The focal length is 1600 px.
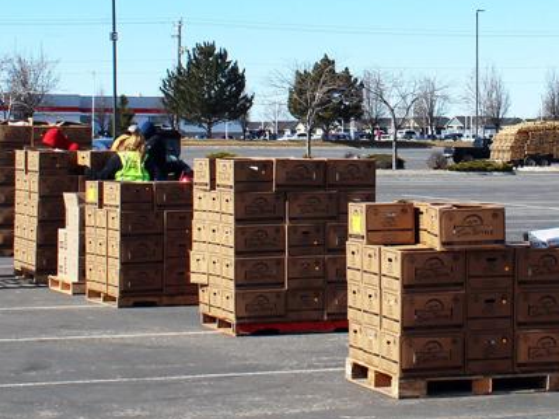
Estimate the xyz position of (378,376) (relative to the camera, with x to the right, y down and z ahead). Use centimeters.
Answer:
(75, 127, 1214)

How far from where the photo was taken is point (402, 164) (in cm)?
6741

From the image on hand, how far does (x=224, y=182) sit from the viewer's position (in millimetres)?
15486

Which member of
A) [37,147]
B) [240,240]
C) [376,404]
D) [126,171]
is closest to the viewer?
[376,404]

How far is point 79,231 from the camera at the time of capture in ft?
62.4

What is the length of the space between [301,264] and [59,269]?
16.9 feet

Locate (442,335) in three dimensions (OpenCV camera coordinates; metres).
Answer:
(1.20, 0.93, 11.78)

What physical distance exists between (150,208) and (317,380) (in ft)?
17.6

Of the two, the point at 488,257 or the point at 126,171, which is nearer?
the point at 488,257

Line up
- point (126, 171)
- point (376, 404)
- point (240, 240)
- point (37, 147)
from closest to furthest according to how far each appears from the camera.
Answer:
point (376, 404) → point (240, 240) → point (126, 171) → point (37, 147)

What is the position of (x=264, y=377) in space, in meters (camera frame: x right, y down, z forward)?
(-0.12, 1.35, 12.95)

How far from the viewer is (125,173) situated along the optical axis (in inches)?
718

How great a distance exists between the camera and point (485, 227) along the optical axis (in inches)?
469

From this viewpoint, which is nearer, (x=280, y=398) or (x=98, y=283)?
(x=280, y=398)

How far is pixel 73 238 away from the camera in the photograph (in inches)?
752

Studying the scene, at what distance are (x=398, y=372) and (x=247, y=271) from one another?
382 centimetres

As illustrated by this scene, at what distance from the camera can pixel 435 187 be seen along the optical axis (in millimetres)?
50389

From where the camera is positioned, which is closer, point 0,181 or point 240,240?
point 240,240

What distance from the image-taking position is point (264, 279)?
50.5 ft

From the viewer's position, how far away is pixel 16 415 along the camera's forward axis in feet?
37.5

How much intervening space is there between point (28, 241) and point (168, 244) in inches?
155

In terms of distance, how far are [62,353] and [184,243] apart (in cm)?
354

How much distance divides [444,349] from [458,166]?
172 ft
